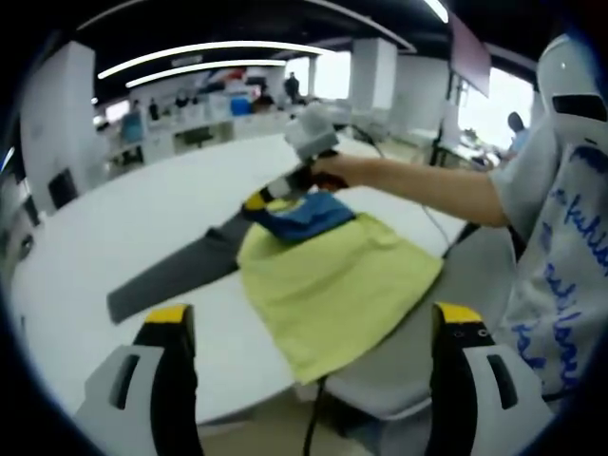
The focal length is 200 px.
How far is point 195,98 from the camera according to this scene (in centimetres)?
408.4

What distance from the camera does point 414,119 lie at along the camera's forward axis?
384.2cm

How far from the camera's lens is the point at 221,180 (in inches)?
25.64

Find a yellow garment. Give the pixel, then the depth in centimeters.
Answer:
[332, 285], 33.7 centimeters

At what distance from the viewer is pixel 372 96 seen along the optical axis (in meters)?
3.561

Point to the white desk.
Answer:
[114,237]

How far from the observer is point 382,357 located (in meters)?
0.230

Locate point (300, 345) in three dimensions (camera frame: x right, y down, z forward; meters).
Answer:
(-0.015, 0.171, 0.244)

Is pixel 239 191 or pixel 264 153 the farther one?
pixel 264 153

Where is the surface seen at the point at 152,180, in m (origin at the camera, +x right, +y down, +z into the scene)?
(-0.681, -0.178, 0.656)

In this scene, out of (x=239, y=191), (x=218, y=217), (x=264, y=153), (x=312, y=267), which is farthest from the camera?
(x=264, y=153)

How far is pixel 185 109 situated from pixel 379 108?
11.677ft

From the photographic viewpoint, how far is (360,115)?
10.602 feet

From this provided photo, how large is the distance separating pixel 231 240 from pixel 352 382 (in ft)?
1.155

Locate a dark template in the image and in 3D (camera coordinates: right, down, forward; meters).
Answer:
[180,271], at (-0.256, 0.095, 0.329)

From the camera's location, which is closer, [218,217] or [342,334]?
[342,334]

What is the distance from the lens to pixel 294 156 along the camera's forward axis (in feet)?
2.866

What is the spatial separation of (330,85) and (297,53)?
5.004 ft

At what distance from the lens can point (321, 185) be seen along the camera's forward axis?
0.308 meters

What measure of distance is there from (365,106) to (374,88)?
0.497 m
